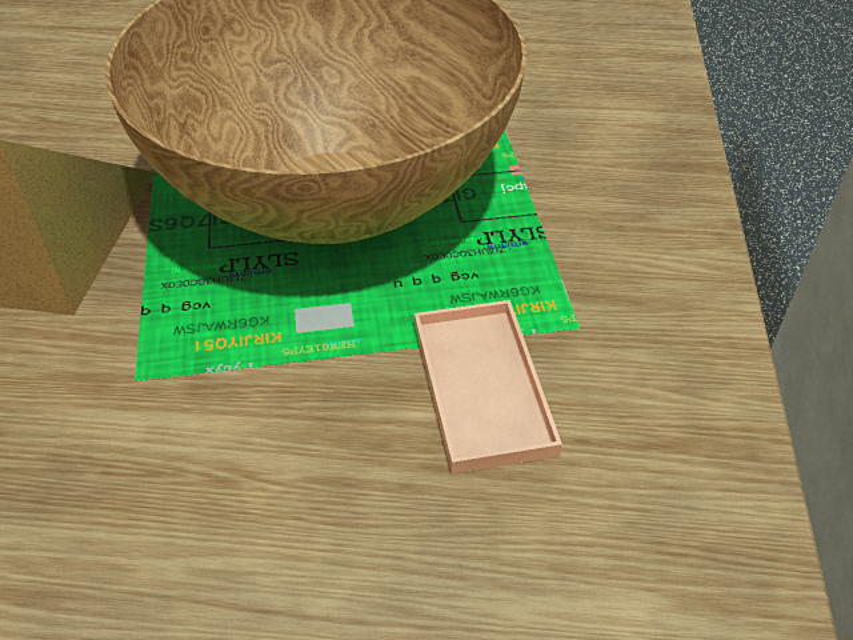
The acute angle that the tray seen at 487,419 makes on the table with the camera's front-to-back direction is 11 degrees.
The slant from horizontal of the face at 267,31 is 64 degrees.
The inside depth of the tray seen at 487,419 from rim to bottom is 8 mm.
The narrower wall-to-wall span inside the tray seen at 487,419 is 52 mm.
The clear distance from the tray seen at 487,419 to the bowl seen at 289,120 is 51 mm.
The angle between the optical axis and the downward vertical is 43 degrees.
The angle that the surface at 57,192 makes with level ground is 90 degrees.
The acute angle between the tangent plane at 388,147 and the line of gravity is 51 degrees.
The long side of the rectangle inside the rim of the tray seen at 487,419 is 99 mm.
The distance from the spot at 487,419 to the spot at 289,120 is 279 mm.
